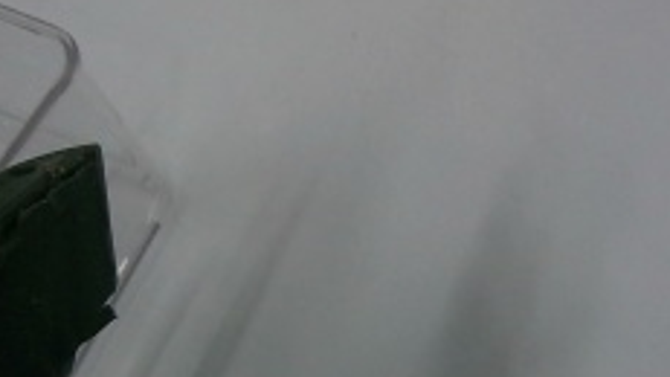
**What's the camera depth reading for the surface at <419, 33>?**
approx. 0.227 metres

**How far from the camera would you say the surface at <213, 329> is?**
approx. 0.191 metres

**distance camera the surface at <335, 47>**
approx. 0.226 metres

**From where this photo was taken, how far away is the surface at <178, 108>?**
approx. 0.220 metres

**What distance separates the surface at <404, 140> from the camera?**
approx. 0.211 metres

